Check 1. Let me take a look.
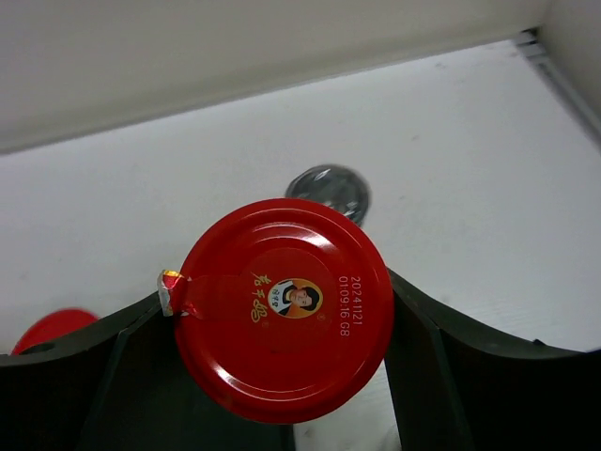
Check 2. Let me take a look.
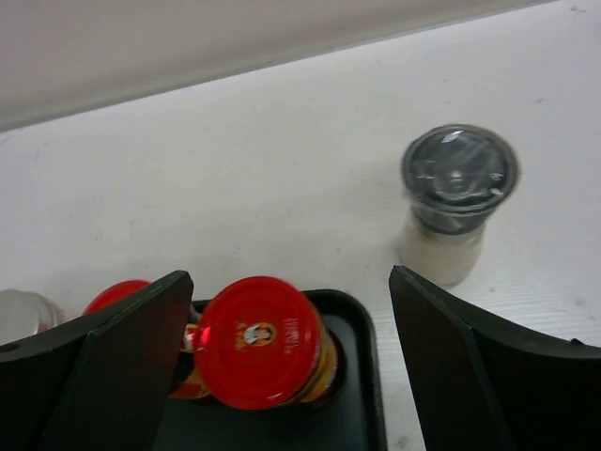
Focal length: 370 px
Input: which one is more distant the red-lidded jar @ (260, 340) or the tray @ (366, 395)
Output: The tray.
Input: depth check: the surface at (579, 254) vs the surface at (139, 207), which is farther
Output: The surface at (139, 207).
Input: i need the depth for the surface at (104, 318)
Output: About 9.3 cm.
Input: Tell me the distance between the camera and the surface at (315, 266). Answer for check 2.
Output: About 34.1 cm.
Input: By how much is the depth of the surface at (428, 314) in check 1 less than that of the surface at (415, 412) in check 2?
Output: 17.9 cm.
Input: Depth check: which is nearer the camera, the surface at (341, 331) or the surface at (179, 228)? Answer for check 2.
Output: The surface at (341, 331).
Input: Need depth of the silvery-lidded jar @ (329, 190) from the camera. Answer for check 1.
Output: About 26.9 cm.
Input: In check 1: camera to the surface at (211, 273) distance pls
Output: About 10.6 cm.
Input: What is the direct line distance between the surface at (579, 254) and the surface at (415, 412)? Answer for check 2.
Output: About 18.4 cm.
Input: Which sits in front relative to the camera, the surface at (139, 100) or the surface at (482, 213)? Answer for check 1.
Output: The surface at (482, 213).
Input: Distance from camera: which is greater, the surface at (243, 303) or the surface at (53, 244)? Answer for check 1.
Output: The surface at (53, 244).
